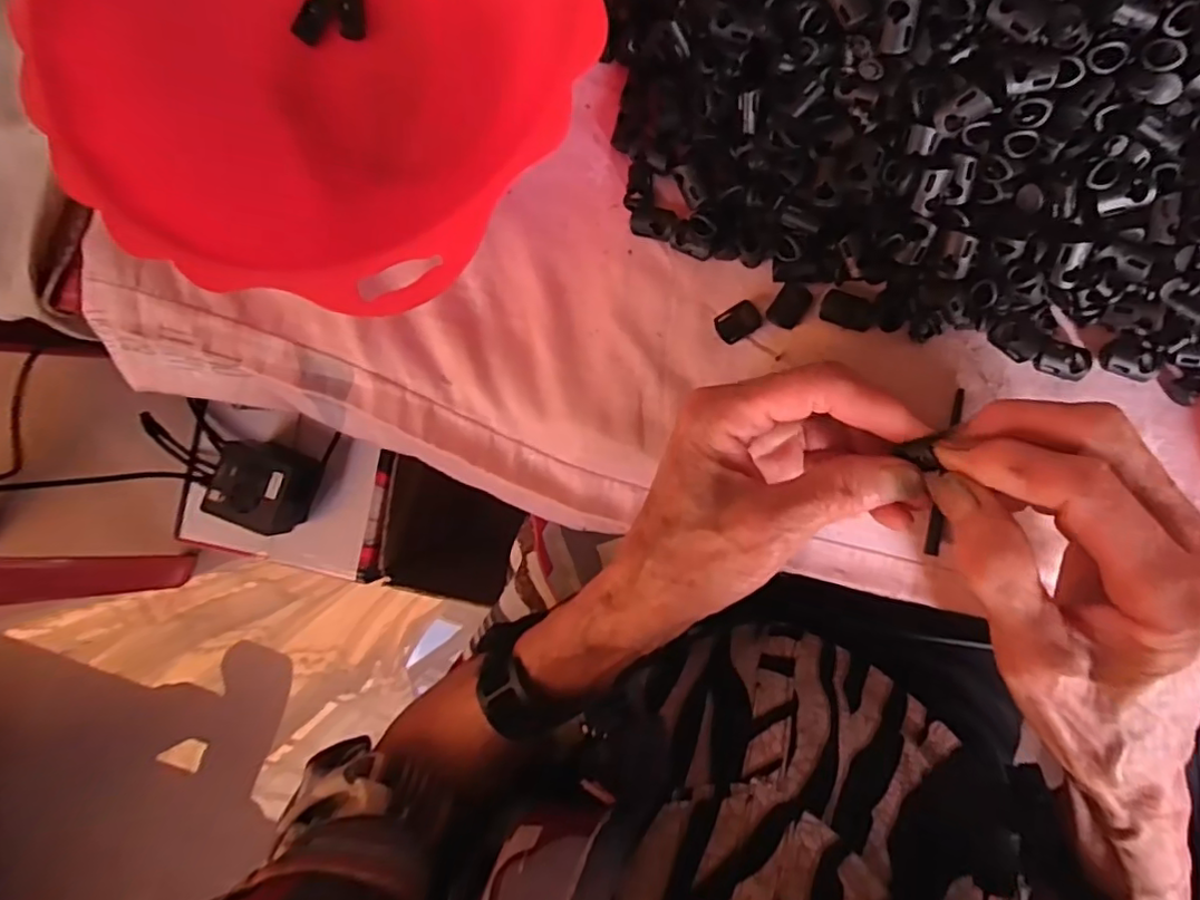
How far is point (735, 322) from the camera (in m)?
0.281
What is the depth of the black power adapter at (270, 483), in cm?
63.3
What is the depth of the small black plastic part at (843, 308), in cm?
27.8
